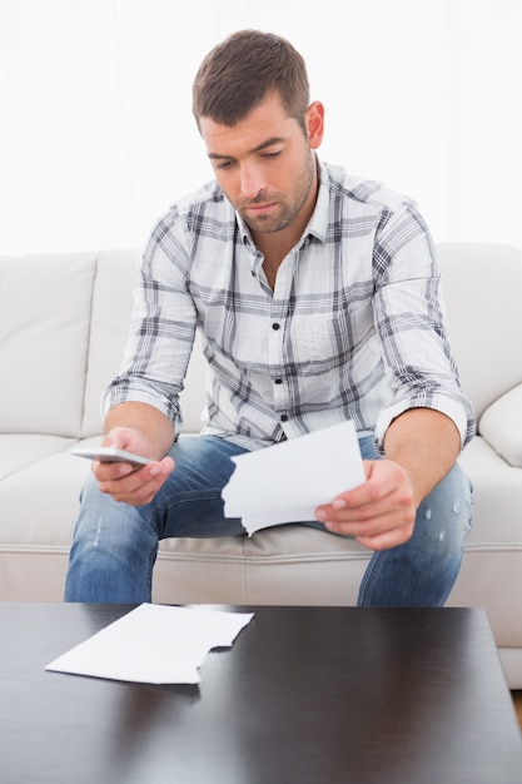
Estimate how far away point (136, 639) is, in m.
0.871
